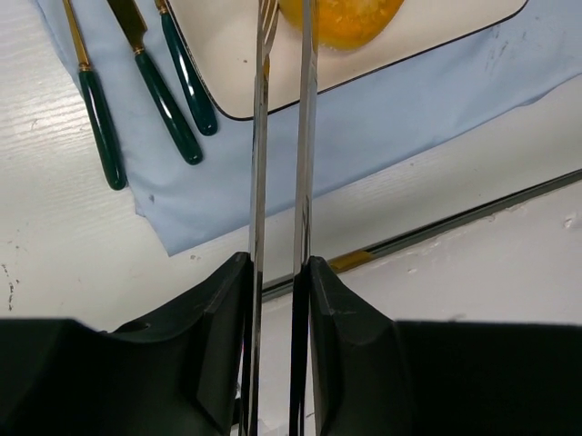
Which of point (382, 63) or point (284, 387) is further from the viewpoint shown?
point (284, 387)

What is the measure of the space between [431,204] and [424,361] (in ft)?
1.047

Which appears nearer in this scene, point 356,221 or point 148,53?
point 148,53

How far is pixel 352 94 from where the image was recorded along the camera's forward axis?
27.3 centimetres

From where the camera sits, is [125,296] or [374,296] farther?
[374,296]

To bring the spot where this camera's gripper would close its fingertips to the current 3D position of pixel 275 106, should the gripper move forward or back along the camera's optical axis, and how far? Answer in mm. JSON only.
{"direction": "forward", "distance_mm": 103}

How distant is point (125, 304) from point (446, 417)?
0.309m

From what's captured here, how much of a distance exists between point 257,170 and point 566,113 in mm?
294

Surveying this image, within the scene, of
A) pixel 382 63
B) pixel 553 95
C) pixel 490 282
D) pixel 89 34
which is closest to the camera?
pixel 89 34

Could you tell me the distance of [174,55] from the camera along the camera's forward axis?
234 mm

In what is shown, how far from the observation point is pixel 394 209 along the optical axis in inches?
12.63

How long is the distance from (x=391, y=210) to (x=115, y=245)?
0.233 m

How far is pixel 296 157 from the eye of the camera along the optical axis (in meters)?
0.282

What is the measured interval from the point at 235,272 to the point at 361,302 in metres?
0.046

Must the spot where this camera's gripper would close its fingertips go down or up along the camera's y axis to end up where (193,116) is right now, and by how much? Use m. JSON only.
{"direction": "up", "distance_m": 0.091}

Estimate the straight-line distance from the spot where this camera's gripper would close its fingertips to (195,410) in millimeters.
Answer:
80

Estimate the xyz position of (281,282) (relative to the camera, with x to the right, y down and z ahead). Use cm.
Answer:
(-0.9, 5.4, 31.8)

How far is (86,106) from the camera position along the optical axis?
0.236 m

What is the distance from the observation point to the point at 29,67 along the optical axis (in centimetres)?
23.1

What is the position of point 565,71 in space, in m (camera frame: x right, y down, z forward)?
(0.240, -0.131, 0.309)

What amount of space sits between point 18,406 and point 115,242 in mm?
271

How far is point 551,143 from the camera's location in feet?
1.100

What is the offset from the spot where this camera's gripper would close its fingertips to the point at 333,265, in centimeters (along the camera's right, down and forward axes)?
(4.4, 2.3, 17.2)

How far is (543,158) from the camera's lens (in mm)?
339

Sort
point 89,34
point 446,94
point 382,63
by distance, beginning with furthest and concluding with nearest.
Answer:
point 446,94 → point 382,63 → point 89,34

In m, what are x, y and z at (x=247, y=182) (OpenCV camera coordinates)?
(-0.034, -0.031, 0.280)

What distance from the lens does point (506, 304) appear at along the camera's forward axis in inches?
15.05
